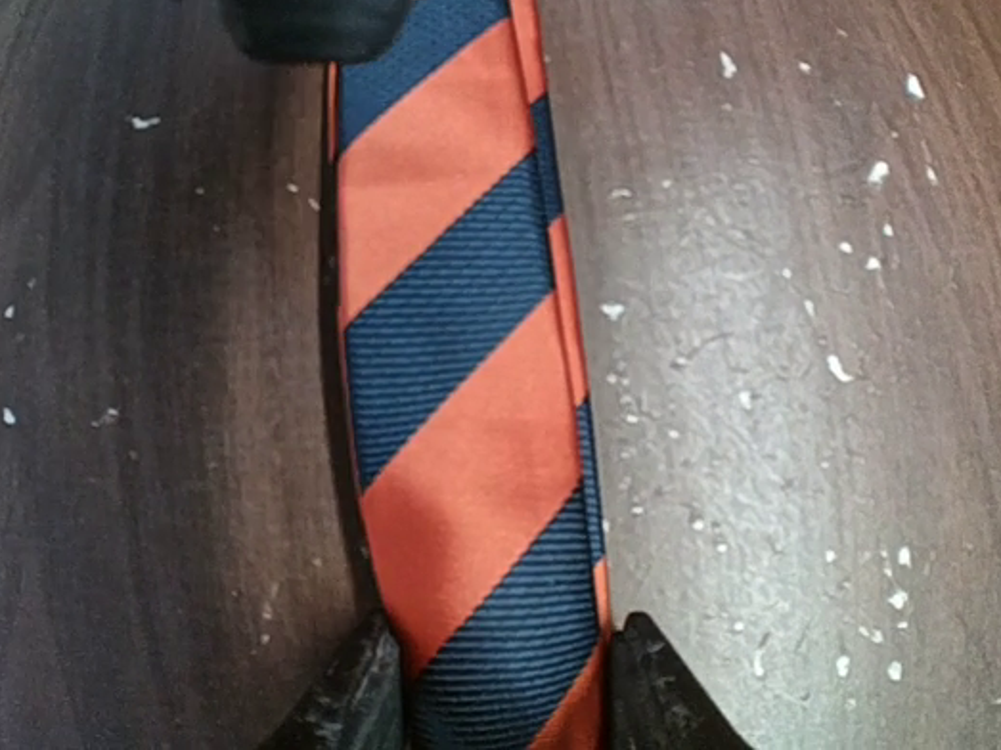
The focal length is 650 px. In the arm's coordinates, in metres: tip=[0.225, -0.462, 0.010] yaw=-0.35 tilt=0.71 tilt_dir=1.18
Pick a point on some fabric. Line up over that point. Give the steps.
Fabric: at (473, 444)
Going straight down, the gripper lands at: (507, 644)
Offset right in the picture ≈ -0.006 m
Offset up in the picture ≈ 0.032 m
Picture right, in the arm's axes = (cos(yaw), sin(yaw)) = (cos(-0.35), sin(-0.35)) = (0.939, -0.343)
Picture up, in the arm's axes = (-sin(yaw), cos(yaw)) = (0.343, 0.939)
Move = offset right × picture right + offset up × picture up = -0.006 × (0.939, -0.343) + 0.032 × (0.343, 0.939) = (0.005, 0.032) m
Goal = tip + move = (0.225, -0.462) + (0.005, 0.032) = (0.230, -0.430) m
Distance to move = √(0.005² + 0.032²) = 0.032 m
Lined up before the move (within 0.02 m)? 0.032 ≥ 0.02, so no
